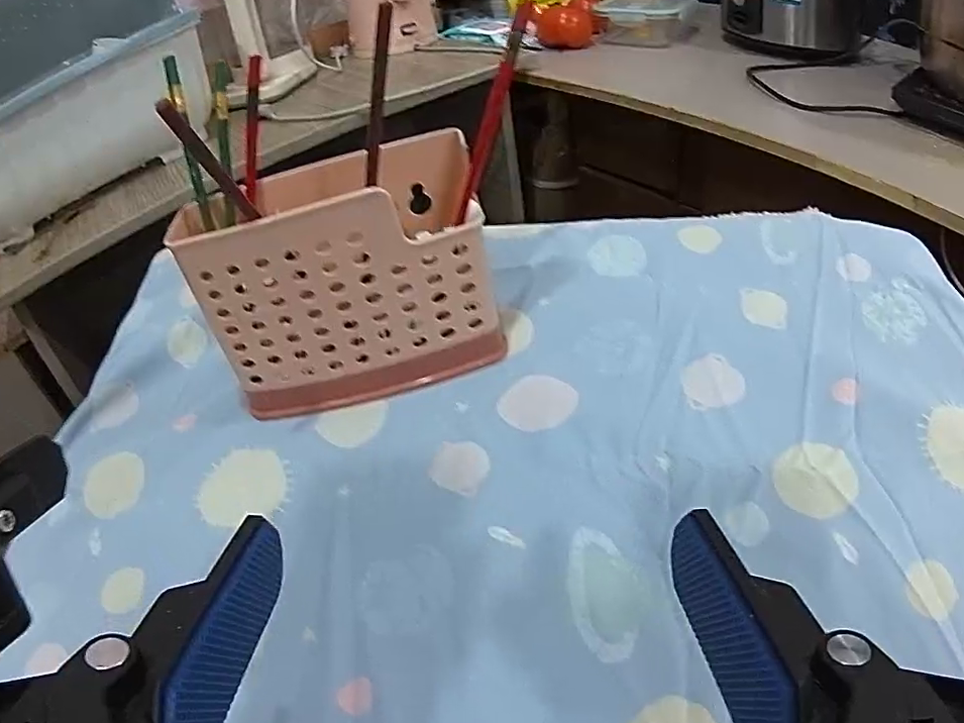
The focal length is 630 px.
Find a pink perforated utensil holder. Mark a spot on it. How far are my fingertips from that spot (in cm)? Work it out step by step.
Where the fingertips would meet: pixel (483, 537), depth ≈ 12.9 cm
Pink perforated utensil holder: pixel (324, 303), depth ≈ 36.6 cm
Forward = object depth - fingertip depth = 36.6 - 12.9 = 23.7 cm
Right of the fingertips ≈ -9.3 cm
Down from the fingertips ≈ -7.3 cm
Total distance = √(forward² + right² + down²) = √(23.7² + (-9.3)² + (-7.3)²) = 26.5 cm
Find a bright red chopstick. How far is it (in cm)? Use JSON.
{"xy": [521, 16], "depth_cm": 32.1}
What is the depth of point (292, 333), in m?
0.377
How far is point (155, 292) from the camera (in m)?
0.552
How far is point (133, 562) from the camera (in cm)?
33.3
